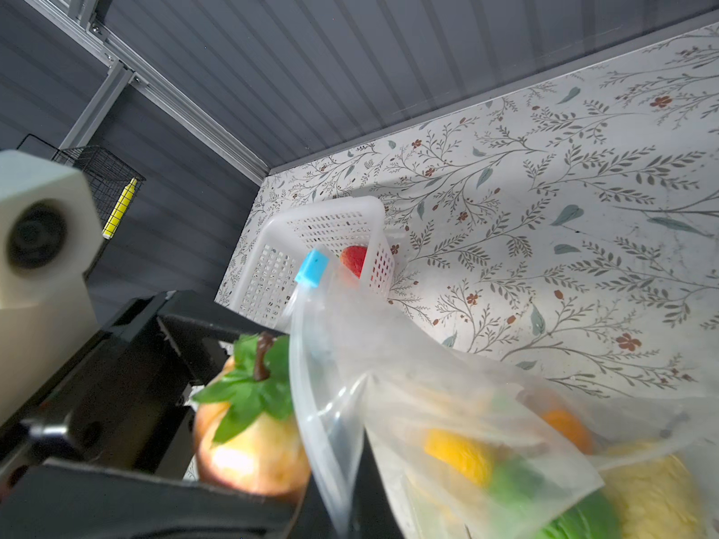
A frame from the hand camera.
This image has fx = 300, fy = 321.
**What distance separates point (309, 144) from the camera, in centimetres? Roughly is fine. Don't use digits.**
seventy-six centimetres

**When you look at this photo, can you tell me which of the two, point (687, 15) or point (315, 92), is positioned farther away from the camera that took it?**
point (315, 92)

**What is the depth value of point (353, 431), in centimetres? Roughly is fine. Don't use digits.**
nine centimetres

